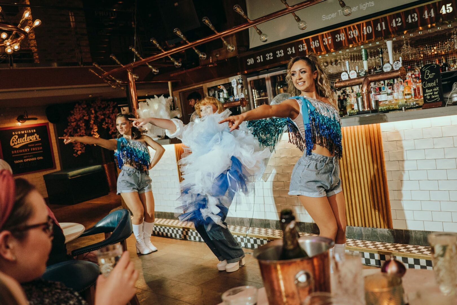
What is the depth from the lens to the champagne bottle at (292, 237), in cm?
99.5
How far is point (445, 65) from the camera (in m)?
5.03
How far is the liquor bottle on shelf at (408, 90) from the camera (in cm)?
472.7
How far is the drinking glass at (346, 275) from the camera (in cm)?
98.2
